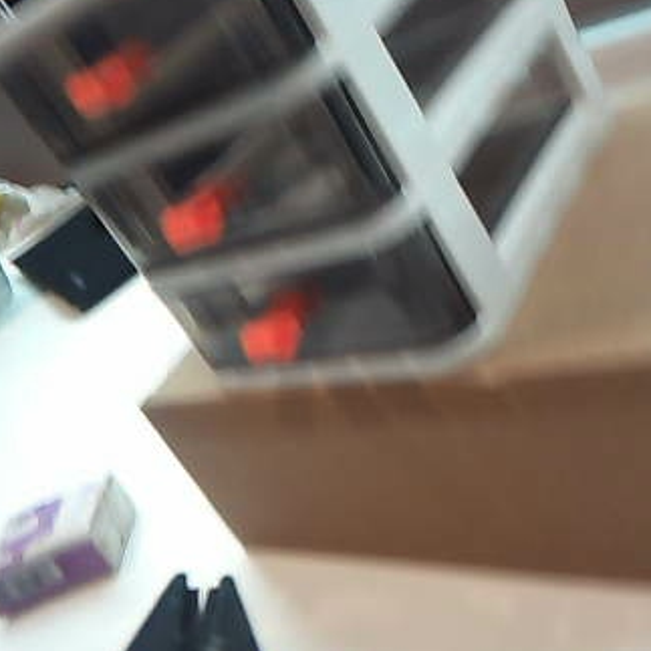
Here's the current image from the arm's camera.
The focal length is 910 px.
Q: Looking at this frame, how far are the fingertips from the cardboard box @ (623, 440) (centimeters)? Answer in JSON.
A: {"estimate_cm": 20.5}
